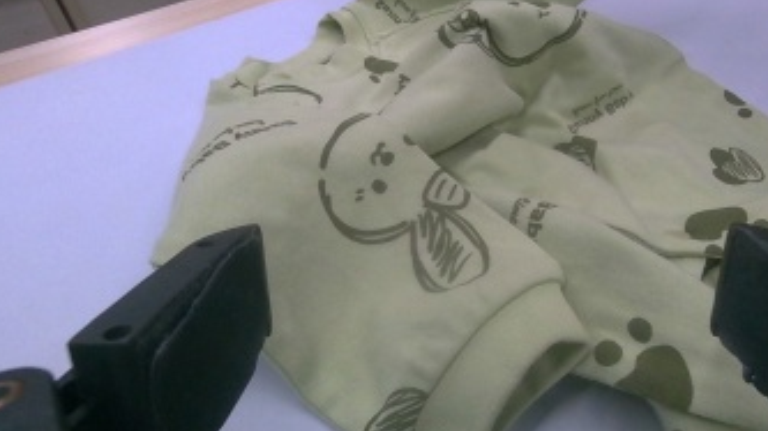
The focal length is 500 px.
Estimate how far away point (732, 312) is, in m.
0.089
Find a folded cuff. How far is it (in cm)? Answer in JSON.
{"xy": [503, 376], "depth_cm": 13.1}
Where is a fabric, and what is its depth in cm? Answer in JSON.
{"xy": [596, 114], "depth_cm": 26.0}
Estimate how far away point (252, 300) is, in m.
0.088
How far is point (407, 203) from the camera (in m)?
0.185
